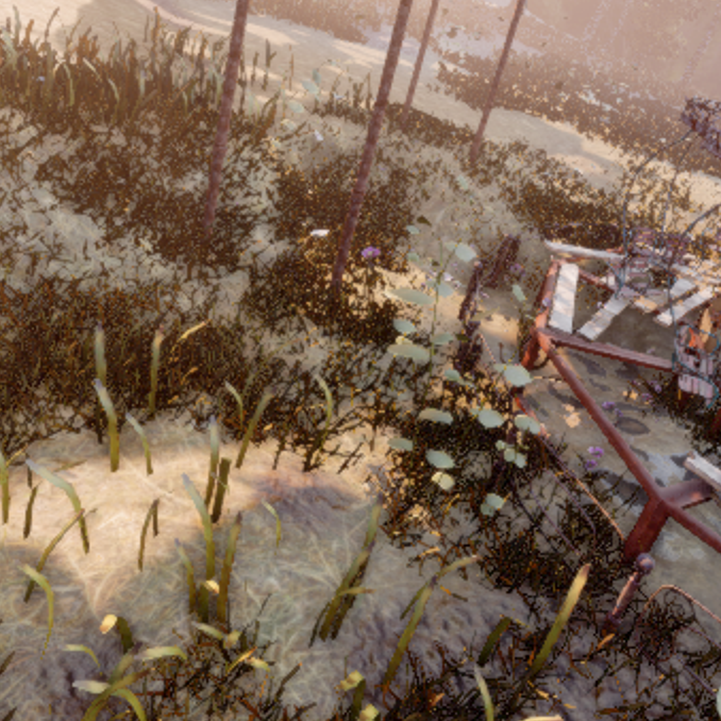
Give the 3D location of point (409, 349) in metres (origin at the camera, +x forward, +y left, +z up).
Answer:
(7.03, -0.54, 0.13)

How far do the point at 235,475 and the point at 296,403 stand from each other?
1.17m

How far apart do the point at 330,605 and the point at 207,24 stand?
2221 centimetres

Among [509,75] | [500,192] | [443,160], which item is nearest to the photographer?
[500,192]

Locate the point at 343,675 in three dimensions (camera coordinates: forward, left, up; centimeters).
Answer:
(545, 8, -233)

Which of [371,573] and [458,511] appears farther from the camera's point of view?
[458,511]

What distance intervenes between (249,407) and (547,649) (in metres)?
3.89

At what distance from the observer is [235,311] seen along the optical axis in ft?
30.6

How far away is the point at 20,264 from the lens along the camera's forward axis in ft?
29.7

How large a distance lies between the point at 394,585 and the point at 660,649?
237 cm

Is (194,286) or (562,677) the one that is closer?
(562,677)

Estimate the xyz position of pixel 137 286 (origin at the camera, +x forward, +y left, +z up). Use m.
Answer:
(9.51, 2.89, 1.04)

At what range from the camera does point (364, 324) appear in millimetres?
9849

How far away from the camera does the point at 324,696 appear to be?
5302 millimetres

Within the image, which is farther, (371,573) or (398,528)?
(398,528)

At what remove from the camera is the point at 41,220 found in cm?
930

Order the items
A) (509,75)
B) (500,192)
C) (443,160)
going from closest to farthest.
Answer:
(500,192)
(443,160)
(509,75)

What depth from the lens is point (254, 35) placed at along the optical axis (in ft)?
77.8

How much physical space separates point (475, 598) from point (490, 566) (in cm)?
57

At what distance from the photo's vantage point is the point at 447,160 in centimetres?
1599

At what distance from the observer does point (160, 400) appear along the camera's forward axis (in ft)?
24.4

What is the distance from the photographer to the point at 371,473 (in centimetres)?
776

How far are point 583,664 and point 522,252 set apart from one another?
8.99m
